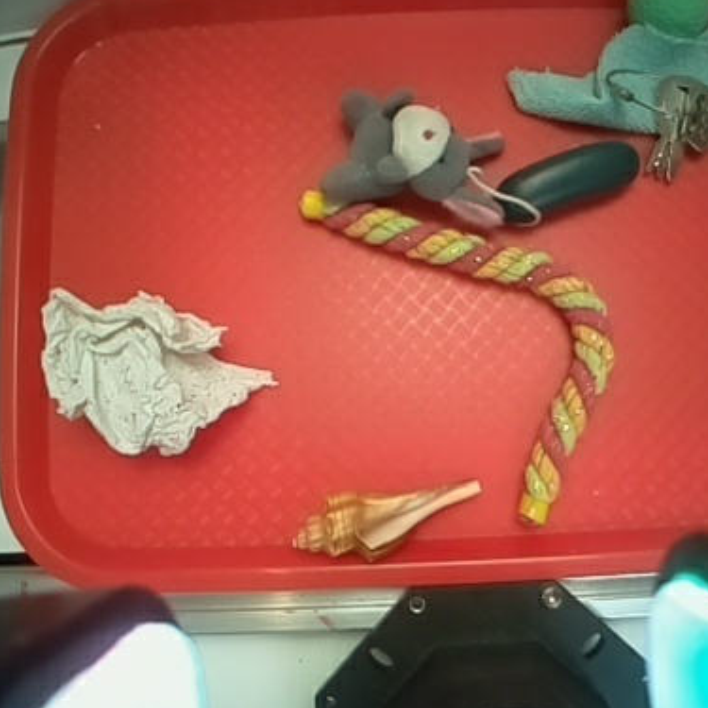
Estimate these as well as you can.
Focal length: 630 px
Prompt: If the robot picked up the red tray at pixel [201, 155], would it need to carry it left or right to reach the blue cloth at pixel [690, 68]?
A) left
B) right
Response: B

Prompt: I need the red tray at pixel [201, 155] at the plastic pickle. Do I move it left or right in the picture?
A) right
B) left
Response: A

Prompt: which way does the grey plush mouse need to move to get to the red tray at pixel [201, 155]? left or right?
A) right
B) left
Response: B

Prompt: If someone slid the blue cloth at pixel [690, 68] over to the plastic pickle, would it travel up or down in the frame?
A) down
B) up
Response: A

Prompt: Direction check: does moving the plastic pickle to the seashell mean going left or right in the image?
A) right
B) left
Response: B

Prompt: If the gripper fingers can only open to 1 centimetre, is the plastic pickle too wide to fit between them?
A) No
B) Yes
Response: B

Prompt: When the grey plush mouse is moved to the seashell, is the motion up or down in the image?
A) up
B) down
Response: B

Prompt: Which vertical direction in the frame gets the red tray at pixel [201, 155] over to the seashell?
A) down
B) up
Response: A

